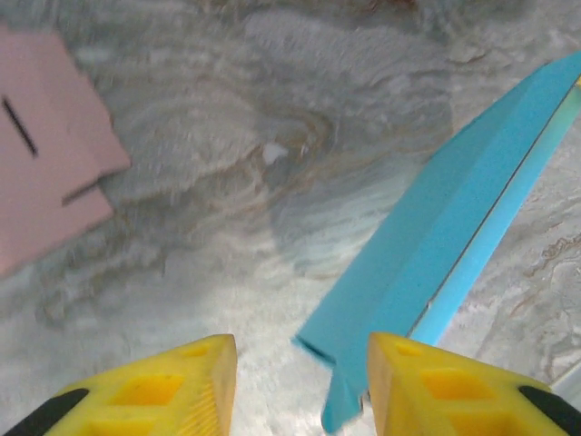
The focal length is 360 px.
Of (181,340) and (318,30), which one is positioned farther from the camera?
(318,30)

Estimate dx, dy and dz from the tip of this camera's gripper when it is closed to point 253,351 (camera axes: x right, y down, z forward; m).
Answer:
(-0.034, 0.070, 0.189)

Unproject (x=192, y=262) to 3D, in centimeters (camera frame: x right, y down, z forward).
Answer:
(-8.2, 3.5, 28.8)

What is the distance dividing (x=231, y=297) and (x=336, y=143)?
0.158m

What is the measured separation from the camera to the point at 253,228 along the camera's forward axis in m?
0.296

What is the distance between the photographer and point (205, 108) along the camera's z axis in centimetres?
30.7

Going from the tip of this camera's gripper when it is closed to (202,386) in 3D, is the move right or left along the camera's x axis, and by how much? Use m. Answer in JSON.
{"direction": "left", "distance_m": 0.018}

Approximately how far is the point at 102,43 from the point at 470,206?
1.063ft

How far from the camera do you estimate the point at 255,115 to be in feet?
1.017

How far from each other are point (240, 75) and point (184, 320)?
21.3 cm

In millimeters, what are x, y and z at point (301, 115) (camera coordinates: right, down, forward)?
(6, -90, 313)

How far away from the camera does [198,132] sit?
0.996 feet

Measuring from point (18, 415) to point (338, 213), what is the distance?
11.32 inches

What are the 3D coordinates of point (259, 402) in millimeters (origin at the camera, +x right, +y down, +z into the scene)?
(-28, 144, 277)

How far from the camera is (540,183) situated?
323 mm

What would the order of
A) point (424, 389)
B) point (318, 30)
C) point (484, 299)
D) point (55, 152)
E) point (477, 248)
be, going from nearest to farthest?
1. point (424, 389)
2. point (477, 248)
3. point (55, 152)
4. point (484, 299)
5. point (318, 30)

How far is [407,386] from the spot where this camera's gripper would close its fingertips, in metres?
0.036

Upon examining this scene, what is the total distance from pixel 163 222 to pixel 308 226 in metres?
0.119

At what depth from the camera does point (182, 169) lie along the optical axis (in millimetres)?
298

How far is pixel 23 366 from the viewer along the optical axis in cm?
26.6

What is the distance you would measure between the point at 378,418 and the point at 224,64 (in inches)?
12.07

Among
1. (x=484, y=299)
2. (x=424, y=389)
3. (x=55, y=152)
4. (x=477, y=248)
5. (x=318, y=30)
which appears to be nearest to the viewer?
(x=424, y=389)

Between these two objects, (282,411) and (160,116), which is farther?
(160,116)

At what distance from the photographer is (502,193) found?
0.158 meters

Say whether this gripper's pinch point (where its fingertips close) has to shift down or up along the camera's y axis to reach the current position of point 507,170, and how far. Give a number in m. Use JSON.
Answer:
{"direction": "up", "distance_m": 0.058}

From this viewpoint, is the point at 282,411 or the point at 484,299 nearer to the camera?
the point at 282,411

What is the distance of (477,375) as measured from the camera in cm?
6.7
